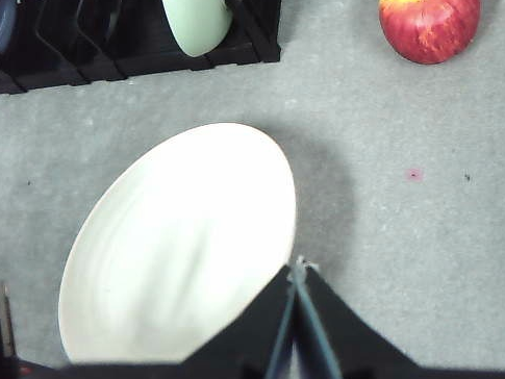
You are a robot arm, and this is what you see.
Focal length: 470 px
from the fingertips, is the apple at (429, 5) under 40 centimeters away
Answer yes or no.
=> yes
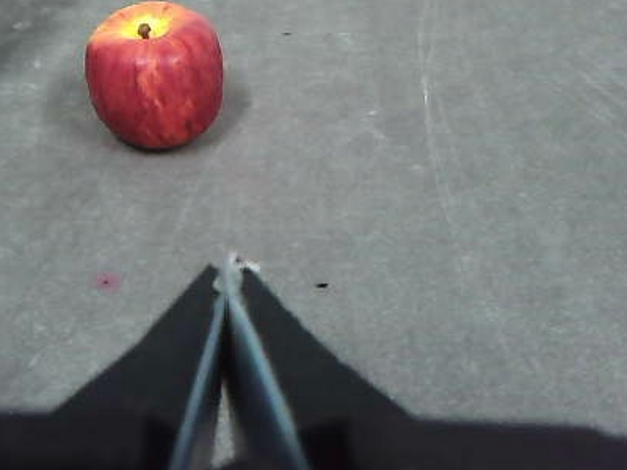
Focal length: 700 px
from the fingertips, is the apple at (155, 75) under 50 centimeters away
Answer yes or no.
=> yes
